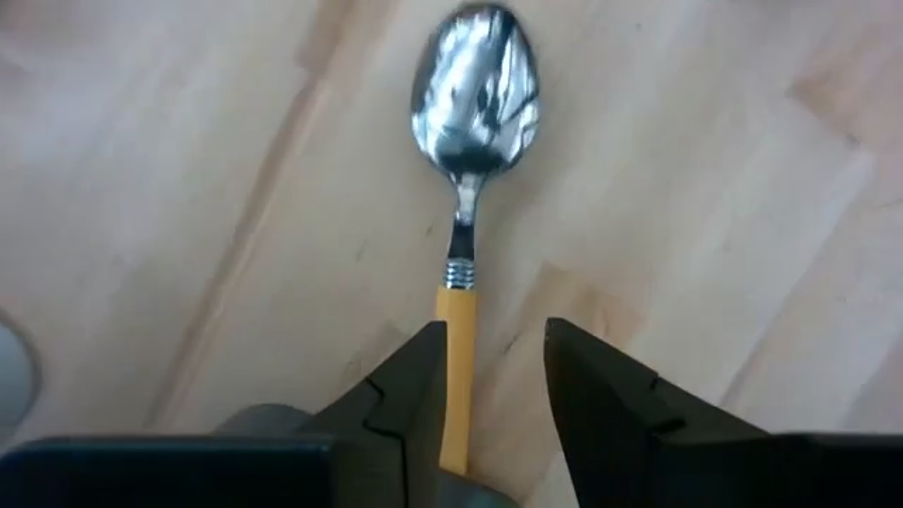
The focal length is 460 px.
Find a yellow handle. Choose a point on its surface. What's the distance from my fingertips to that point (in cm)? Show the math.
Where the fingertips would meet: pixel (497, 338), depth ≈ 11.0 cm
Yellow handle: pixel (457, 352), depth ≈ 15.2 cm
Ahead = object depth − fingertip depth = 15.2 − 11.0 = 4.2 cm
Right of the fingertips ≈ -0.9 cm
Down from the fingertips ≈ 1.2 cm
Distance = √(ahead² + right² + down²) = √(4.2² + (-0.9)² + 1.2²) = 4.5 cm
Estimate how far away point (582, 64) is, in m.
0.154
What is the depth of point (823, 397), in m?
0.173
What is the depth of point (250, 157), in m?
0.156
